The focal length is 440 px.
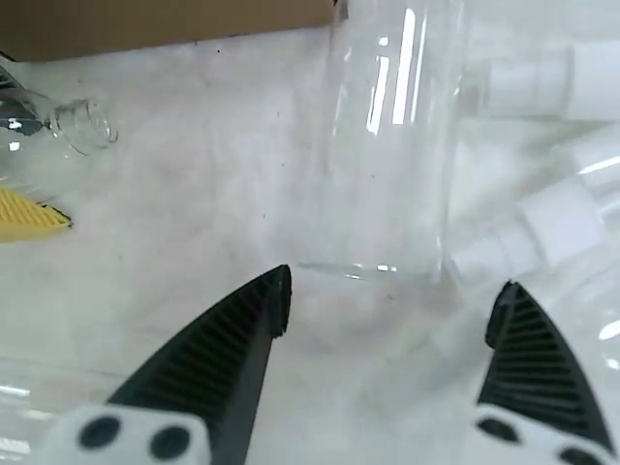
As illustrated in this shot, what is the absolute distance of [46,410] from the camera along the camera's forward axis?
174mm

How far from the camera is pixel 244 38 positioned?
18.5cm

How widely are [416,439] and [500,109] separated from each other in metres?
0.117

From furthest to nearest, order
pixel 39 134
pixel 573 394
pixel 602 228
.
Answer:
1. pixel 39 134
2. pixel 602 228
3. pixel 573 394

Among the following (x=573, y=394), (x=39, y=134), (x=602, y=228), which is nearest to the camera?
(x=573, y=394)

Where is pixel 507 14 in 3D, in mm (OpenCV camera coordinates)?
(71, -82, 164)

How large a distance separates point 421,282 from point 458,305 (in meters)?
0.014

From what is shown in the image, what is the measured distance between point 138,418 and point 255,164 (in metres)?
0.114

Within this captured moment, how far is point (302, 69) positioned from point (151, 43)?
0.068m

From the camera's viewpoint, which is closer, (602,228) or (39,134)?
(602,228)

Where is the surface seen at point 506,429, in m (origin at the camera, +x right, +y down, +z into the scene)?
(0.033, 0.034, 0.077)

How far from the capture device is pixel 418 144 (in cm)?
16.2

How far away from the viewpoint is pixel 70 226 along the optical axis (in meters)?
0.186

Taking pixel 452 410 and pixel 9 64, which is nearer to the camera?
pixel 452 410

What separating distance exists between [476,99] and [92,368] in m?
0.179

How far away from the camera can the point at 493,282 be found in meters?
0.146

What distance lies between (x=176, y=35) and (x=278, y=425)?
0.522ft

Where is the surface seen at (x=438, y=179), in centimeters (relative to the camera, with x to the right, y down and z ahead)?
(4.3, -1.9, 15.8)

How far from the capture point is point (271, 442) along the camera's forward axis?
15.3 cm

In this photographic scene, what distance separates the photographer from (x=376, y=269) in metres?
0.156

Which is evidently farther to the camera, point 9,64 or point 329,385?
point 9,64

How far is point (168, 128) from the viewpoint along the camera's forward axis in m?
0.185

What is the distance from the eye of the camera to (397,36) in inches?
6.72
